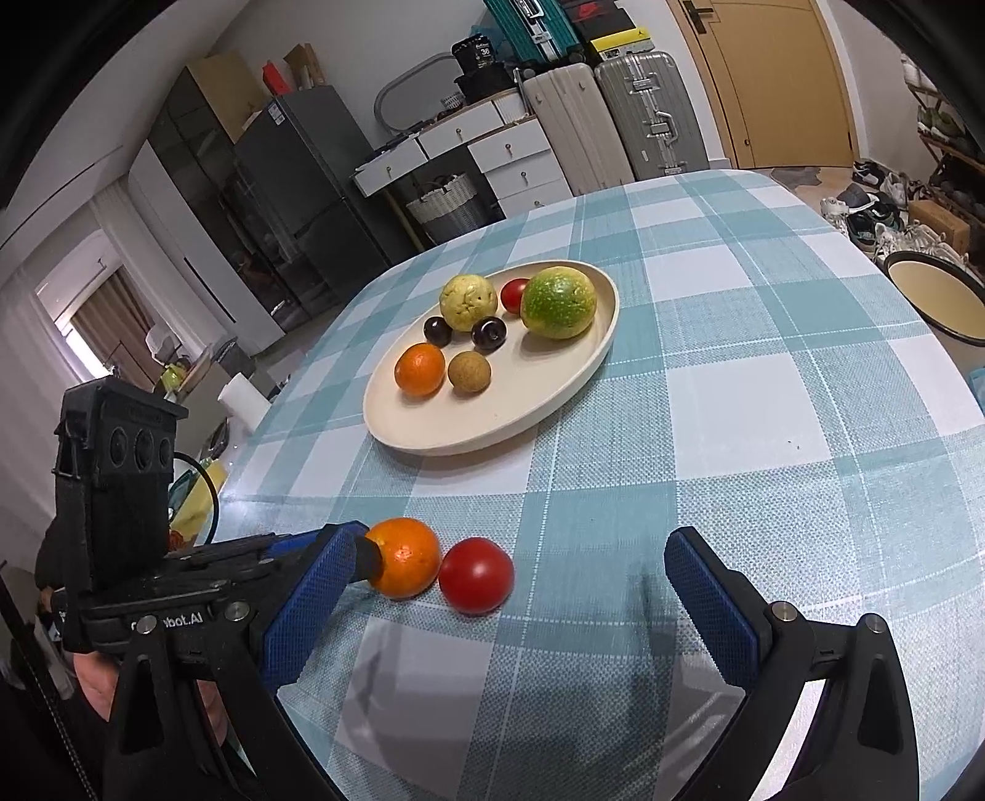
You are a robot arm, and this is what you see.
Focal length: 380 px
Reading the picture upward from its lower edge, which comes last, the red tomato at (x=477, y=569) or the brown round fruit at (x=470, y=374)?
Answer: the brown round fruit
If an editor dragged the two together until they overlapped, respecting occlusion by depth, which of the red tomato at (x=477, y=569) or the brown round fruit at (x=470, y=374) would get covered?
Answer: the brown round fruit
